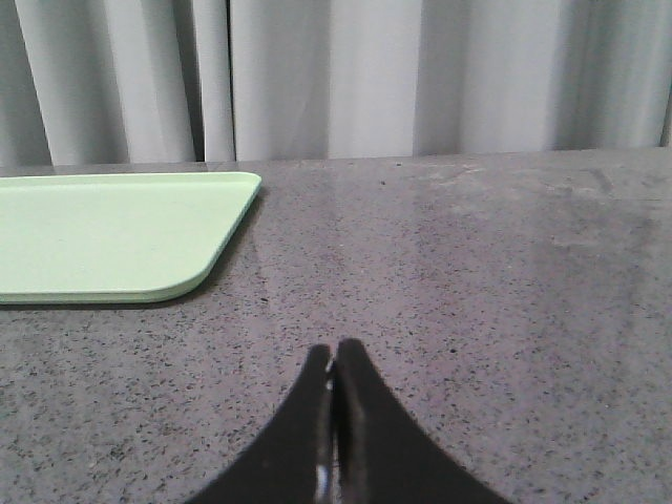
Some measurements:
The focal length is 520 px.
Tell me how far into the scene the green tray near x=105, y=231 sits, measured from the camera. (Unit: centimetres)

44.3cm

For the spot at pixel x=655, y=246 and the spot at pixel x=383, y=372, which is farther from the camera?

The spot at pixel x=655, y=246

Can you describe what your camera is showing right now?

I see a speckled, purplish-grey surface with a flat, pale green object with rounded corners on the left. Behind it hangs a light grey, pleated backdrop like a curtain. A dark, pointed shape, probably part of my gripper, sticks up at the bottom of the view.

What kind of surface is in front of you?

A speckled, stone-like surface.

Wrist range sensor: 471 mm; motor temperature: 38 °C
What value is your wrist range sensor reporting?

My wrist range sensor reads 471 mm.

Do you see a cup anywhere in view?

No, there isn't one.

